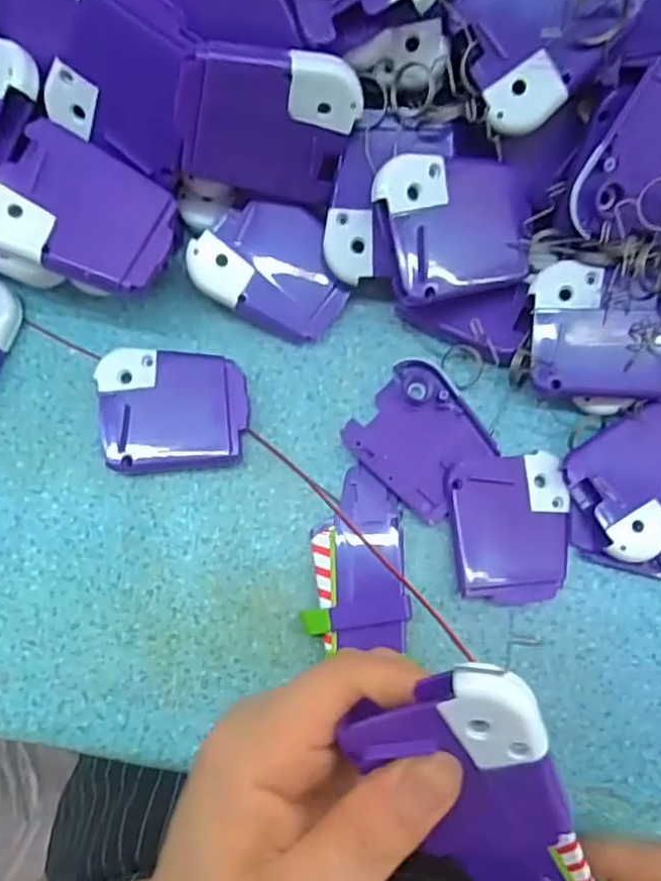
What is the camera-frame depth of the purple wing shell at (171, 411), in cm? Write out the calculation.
Opposite edges: (98, 411), (249, 411)
True size across the view ≈ 6.4 cm
Size in the image = 249 - 98 = 151 px
Focal length ≈ 640 px
Depth = focal length × true size / size in the image = 640 × 6.4 / 151 = 27.1 cm
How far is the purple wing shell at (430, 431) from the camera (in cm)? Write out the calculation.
Opposite edges: (395, 364), (497, 456)
True size across the view ≈ 5.8 cm
Size in the image = √((497 - 395)² + (456 - 364)²) = 137 px
Depth = focal length × true size / size in the image = 640 × 5.8 / 137 = 27.1 cm
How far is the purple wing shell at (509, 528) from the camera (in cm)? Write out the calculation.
Opposite edges: (510, 456), (510, 605)
True size across the view ≈ 6.2 cm
Size in the image = 605 - 456 = 149 px
Depth = focal length × true size / size in the image = 640 × 6.2 / 149 = 26.6 cm
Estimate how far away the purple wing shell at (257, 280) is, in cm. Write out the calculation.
Opposite edges: (191, 239), (331, 326)
True size across the view ≈ 6.9 cm
Size in the image = √((331 - 191)² + (326 - 239)²) = 165 px
Depth = focal length × true size / size in the image = 640 × 6.9 / 165 = 26.8 cm
